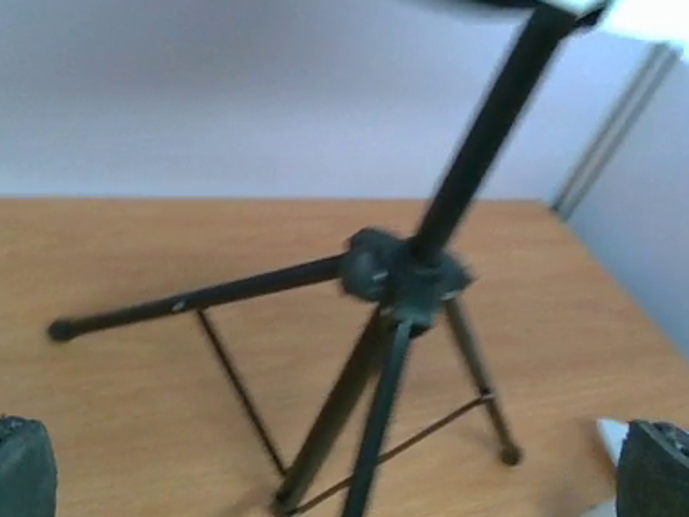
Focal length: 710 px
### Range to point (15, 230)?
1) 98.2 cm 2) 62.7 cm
2) 62.7 cm

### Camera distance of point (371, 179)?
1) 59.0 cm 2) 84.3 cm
2) 84.3 cm

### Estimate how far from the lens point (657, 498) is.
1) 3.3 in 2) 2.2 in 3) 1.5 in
1) 3.3 in

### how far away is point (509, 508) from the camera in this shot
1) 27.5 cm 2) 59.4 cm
2) 59.4 cm

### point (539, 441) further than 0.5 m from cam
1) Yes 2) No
1) Yes

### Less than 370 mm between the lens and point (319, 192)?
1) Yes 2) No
2) No

